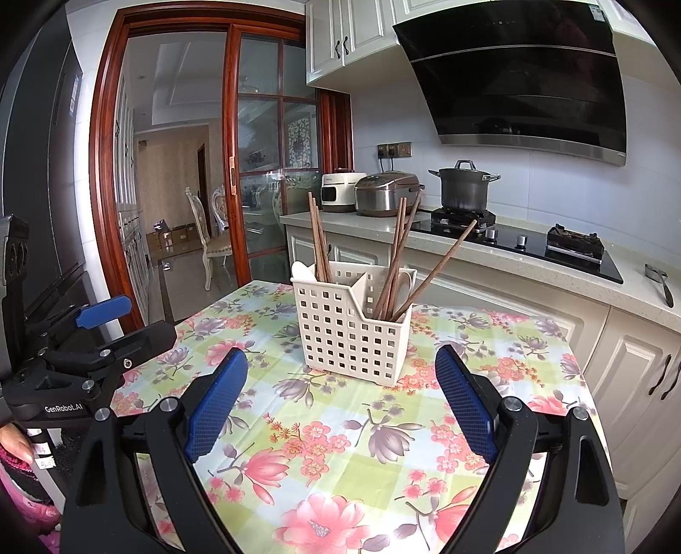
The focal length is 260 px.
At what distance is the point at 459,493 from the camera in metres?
0.180

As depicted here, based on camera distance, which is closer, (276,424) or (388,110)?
(276,424)

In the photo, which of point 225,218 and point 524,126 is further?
point 225,218

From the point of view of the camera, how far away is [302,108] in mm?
1480

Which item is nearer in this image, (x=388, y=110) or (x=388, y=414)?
(x=388, y=414)

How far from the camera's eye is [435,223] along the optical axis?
3.148ft

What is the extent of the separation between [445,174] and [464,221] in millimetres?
195

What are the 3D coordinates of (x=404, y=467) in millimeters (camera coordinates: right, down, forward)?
(67, 197, 222)

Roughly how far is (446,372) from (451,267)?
0.709 metres

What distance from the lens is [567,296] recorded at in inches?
18.76

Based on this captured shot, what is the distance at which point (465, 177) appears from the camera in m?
0.817

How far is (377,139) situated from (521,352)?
151.4 cm

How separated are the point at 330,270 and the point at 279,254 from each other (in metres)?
1.394

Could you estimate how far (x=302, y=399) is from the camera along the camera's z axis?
32.7 cm

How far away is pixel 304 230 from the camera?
1.322 meters

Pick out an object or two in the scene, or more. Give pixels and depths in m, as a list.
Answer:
- floral tabletop [341,460]: 0.237 m
- cream perforated holder [351,324]: 0.326 m

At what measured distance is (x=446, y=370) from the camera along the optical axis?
10.2 cm

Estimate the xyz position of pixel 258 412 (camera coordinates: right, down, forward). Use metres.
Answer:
(-0.111, 0.172, 0.303)
